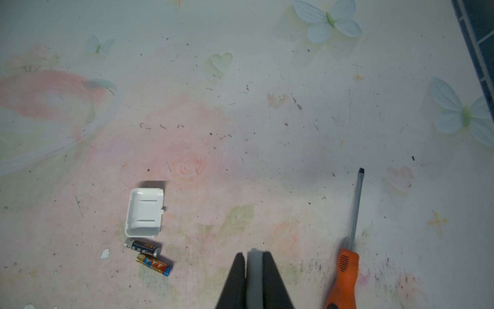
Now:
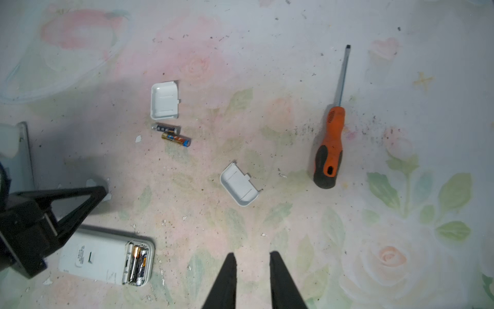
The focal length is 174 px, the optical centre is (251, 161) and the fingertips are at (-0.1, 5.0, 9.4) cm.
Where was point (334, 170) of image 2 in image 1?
out of view
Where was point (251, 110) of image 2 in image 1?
[251, 233]
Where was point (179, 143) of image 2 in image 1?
[158, 271]
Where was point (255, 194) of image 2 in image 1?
out of view
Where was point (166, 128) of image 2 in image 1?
[144, 248]
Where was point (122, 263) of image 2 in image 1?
out of view
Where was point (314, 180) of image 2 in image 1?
out of view
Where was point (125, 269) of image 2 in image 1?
out of view
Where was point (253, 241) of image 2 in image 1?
out of view
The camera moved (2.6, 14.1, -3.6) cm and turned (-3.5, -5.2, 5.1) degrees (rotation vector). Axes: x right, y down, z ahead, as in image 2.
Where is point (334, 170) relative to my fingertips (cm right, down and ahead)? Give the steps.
Same point in image 1: out of view, so can't triangulate
Depth by eye: about 20.8 cm
Right of the camera = (x - centre x) * depth / focal length = (334 - 251) * 20.8 / 174 = 9.9 cm
Down from the camera = (y - centre y) * depth / focal length = (170 - 161) * 20.8 / 174 = 1.1 cm
From the fingertips = (right, down, depth) - fingertips = (9.9, 1.1, 20.8) - (-0.1, 5.0, 9.4) = (10.0, -3.9, 11.4) cm
Between the fingers? no
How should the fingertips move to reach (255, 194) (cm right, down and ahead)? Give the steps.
Same point in image 1: out of view, so can't triangulate
Depth by eye: about 24.1 cm
Right of the camera: about 0.5 cm
Down from the camera: about 4.2 cm
From the fingertips = (right, down, depth) - fingertips = (0.5, 4.2, 24.1) - (-0.1, 5.0, 9.4) = (0.6, -0.8, 14.7) cm
Between the fingers? no
